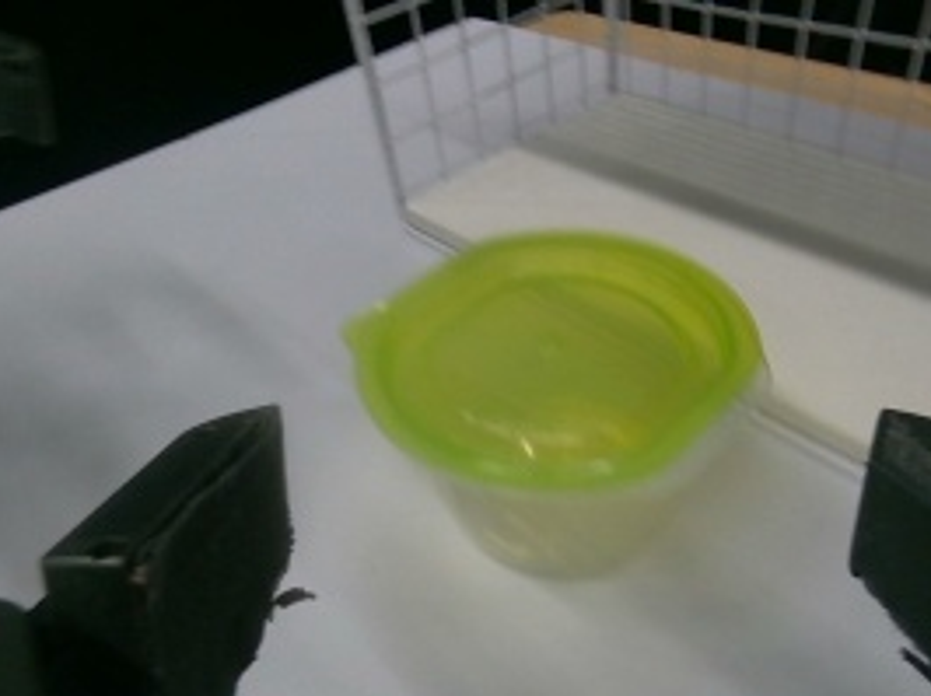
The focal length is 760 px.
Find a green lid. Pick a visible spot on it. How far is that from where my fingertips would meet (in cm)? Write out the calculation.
Where the fingertips would meet: pixel (555, 477), depth ≈ 11.2 cm
Green lid: pixel (554, 358), depth ≈ 20.9 cm
Forward = object depth − fingertip depth = 20.9 − 11.2 = 9.7 cm
Right of the fingertips ≈ 0.8 cm
Down from the fingertips ≈ -2.6 cm
Total distance = √(forward² + right² + down²) = √(9.7² + 0.8² + (-2.6)²) = 10.1 cm
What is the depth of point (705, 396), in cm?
18.5
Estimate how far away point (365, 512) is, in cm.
25.1
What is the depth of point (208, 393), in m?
0.304
